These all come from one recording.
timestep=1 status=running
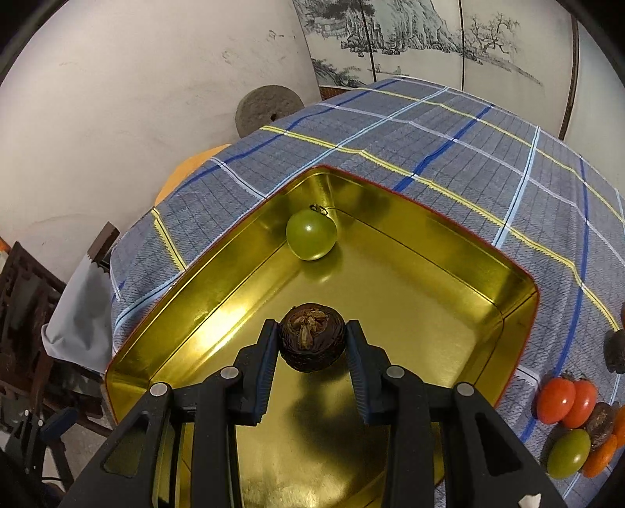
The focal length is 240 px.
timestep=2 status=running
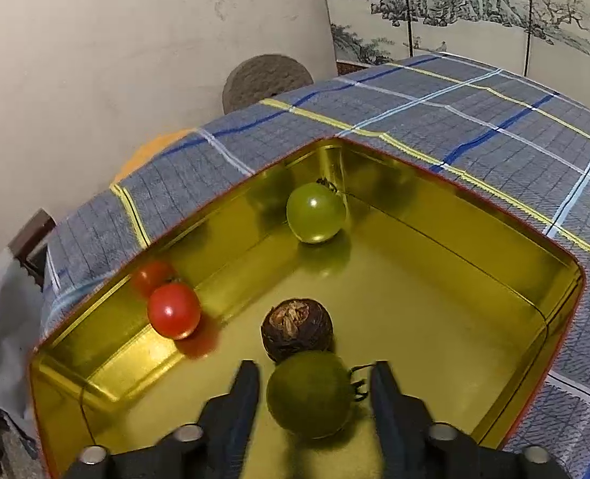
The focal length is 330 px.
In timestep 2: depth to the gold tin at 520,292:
14.9 cm.
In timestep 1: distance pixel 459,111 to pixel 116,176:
158.7 cm.
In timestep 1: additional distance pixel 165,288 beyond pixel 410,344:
7.0 cm.
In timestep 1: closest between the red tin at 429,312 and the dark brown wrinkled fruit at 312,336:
The dark brown wrinkled fruit.
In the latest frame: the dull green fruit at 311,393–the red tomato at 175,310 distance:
8.9 cm.
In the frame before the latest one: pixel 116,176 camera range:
99.3 cm.
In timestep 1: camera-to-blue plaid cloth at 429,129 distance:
25.2 cm.
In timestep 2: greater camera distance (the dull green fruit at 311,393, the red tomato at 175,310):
The red tomato.
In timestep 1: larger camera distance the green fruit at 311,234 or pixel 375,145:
Pixel 375,145.
